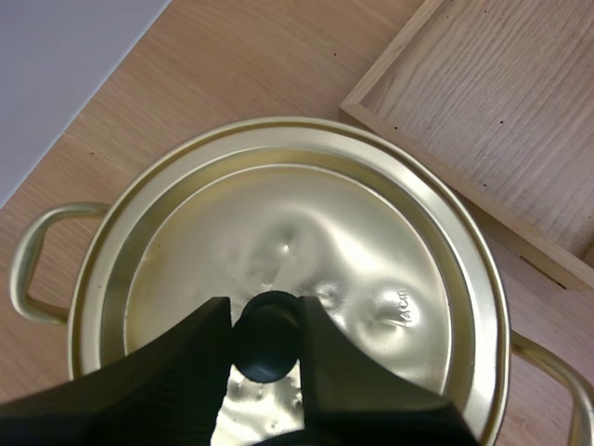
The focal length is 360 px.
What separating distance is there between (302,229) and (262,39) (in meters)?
0.155

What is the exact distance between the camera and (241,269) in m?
0.145

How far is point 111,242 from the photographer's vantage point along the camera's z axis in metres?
0.149

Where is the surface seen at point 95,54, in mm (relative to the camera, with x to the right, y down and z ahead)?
(-139, -110, 242)

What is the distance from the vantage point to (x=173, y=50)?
242mm

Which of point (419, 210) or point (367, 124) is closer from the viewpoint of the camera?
point (419, 210)

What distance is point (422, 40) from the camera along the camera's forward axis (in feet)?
0.704

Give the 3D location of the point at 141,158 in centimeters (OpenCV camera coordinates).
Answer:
(-10.4, -3.8, 23.5)

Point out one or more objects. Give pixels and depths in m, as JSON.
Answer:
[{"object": "black knob", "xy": [266, 338], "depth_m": 0.116}]

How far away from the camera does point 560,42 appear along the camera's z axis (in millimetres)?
207

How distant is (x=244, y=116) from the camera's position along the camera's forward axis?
0.231 meters

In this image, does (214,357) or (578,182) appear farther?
(578,182)

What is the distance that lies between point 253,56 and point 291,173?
12.5 centimetres

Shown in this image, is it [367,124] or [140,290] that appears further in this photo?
[367,124]

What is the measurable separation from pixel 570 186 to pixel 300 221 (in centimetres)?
15.8

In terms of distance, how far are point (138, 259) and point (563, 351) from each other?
0.222m

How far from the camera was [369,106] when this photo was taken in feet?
0.696

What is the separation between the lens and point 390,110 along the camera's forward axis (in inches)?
8.34
